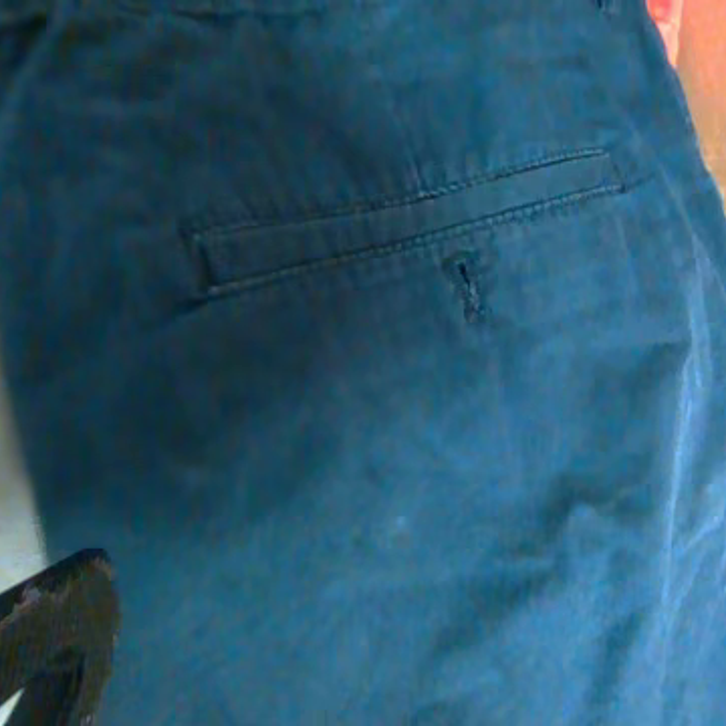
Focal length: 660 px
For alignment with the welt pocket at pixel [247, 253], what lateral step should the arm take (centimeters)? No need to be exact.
left by 4 centimetres
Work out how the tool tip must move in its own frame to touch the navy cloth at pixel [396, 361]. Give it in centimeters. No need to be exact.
left by 1 centimetre / up by 0 centimetres / forward by 8 centimetres
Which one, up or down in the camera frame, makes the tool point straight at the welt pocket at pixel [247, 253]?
up
